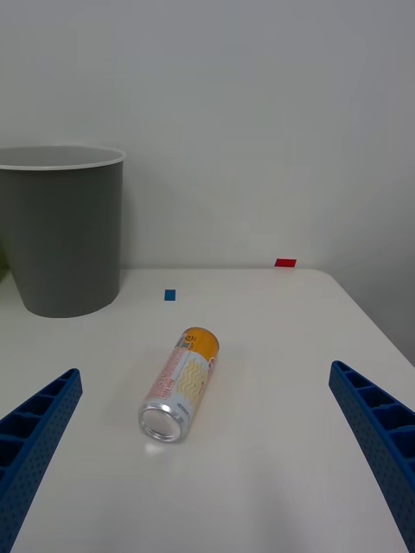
- How far back from the lens is point <371, 285>?
- Point <371, 285> sits about 76.3 cm away.
- Say which is more distant from the camera: point <347, 222> or point <260, 468>.
- Point <347, 222> is deeper.
- Please compute the straight-line distance between point <347, 222> and point <208, 425>.
- It comes to 50.5 cm.
- 29 cm — is point <391, 384> closer than that to the camera? Write 1 for yes and 0 for no.
- 0
- Work out how far point <260, 468> is from point <28, 212>.
- That's roughly 39.2 cm.
- Hey, which is nearer the camera, point <193, 483> or point <28, 212>?
- Point <193, 483> is in front.
- From where this photo was taken, how far away is point <208, 425>?
- Around 36.4 cm.
